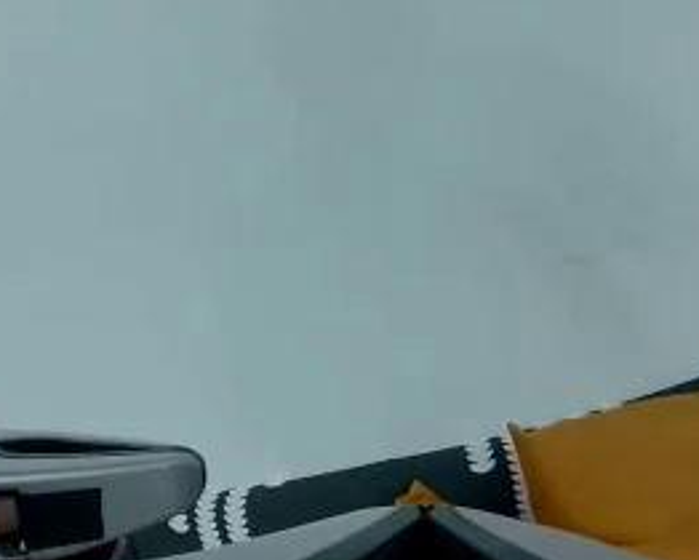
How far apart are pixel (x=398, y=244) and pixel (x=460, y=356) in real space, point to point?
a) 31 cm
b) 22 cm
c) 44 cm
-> b) 22 cm
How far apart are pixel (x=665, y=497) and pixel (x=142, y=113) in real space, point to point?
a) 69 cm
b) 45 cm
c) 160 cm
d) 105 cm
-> d) 105 cm
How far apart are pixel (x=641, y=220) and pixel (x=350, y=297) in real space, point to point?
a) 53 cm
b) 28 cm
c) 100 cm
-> a) 53 cm
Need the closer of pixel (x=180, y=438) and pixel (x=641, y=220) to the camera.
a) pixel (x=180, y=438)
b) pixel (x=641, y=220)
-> b) pixel (x=641, y=220)
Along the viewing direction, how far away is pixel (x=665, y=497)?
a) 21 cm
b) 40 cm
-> b) 40 cm
